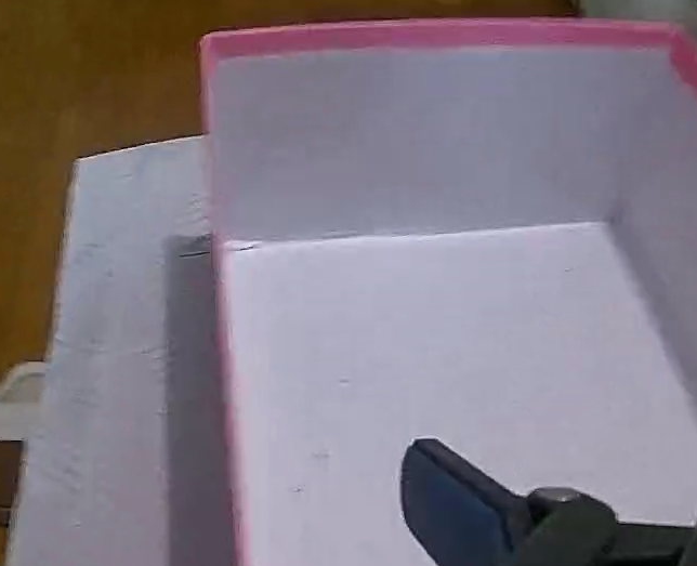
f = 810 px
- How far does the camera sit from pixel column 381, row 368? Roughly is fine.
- The range from the camera to pixel column 381, row 368 is 33 centimeters.
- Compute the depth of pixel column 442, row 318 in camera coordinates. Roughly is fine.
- Pixel column 442, row 318 sits 35 centimeters from the camera.
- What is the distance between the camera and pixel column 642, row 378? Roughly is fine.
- Looking through the camera, pixel column 642, row 378 is about 34 centimeters away.
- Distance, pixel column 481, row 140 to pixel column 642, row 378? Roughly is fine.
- distance from pixel column 481, row 140 to pixel column 642, row 378 is roughly 12 centimeters
